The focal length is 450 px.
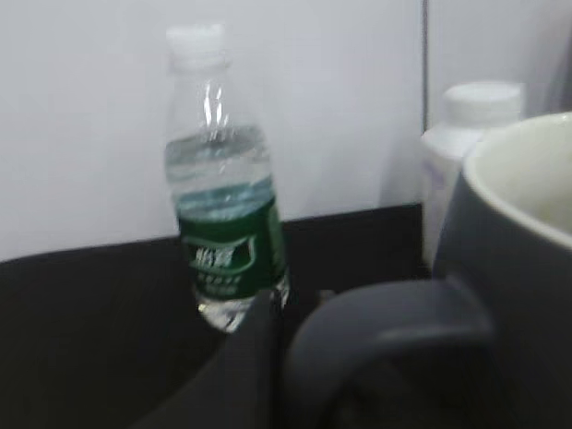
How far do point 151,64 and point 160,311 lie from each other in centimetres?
17.9

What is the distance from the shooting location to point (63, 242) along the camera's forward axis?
0.397 m

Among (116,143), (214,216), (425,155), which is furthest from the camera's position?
(116,143)

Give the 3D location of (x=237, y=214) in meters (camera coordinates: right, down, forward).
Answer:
(-0.026, 0.000, 0.243)

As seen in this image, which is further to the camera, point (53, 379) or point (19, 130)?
point (19, 130)

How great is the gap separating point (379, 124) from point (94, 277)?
0.251 m

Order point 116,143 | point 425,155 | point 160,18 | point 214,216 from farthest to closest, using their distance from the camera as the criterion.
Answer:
point 116,143
point 160,18
point 425,155
point 214,216

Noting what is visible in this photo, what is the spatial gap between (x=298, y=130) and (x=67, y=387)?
23.4 centimetres

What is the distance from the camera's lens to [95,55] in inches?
12.98

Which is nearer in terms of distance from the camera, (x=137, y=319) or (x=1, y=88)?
(x=137, y=319)

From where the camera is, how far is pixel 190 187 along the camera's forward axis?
0.239 m

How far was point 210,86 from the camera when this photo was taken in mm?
234

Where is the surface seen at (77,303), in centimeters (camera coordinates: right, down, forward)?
(-14.5, 6.1, 32.0)

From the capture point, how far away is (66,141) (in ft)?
1.173

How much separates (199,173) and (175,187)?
0.057 ft

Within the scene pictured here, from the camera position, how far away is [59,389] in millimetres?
249

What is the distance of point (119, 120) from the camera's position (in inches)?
13.86

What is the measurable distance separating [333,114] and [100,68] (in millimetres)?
179

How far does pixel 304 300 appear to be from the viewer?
0.291 m

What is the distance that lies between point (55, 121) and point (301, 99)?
0.623 feet

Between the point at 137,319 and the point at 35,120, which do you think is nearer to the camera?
the point at 137,319

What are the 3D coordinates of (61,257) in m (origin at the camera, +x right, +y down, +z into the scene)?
(-0.187, 0.036, 0.381)

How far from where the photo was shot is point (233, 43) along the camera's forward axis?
0.331m
